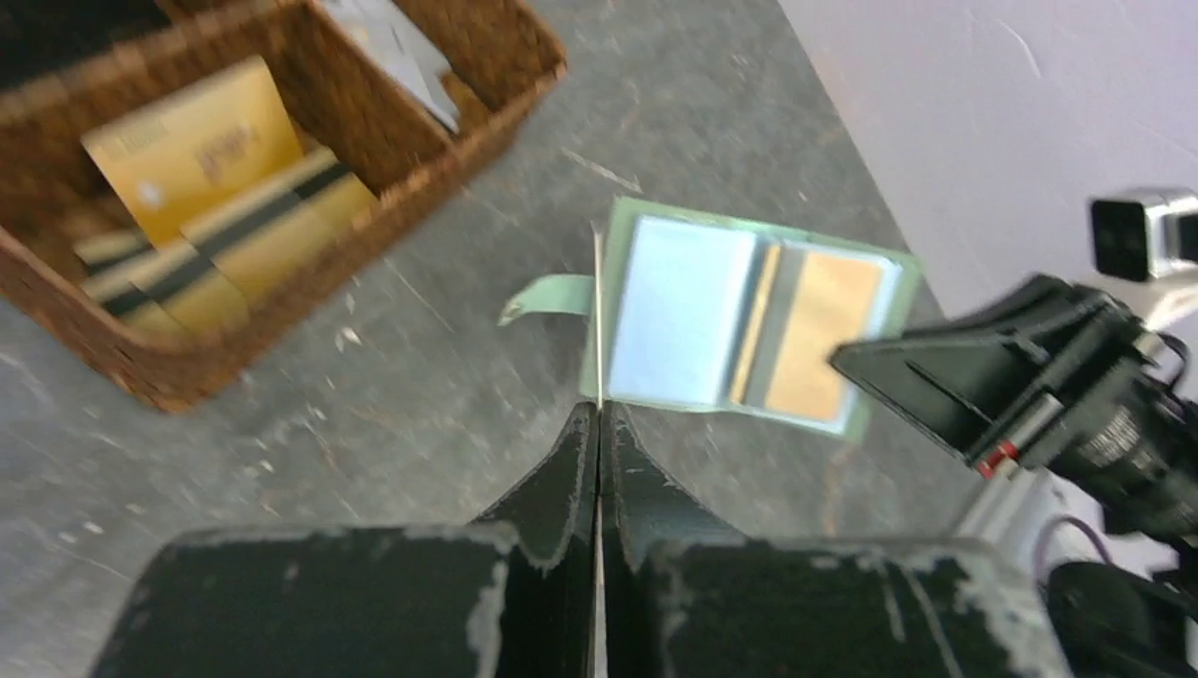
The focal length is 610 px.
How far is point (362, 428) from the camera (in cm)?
29.3
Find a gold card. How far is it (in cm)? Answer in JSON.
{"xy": [209, 140], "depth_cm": 26.5}
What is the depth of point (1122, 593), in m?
0.394
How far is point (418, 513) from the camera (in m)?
0.295
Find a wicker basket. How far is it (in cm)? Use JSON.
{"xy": [351, 109], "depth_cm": 29.6}
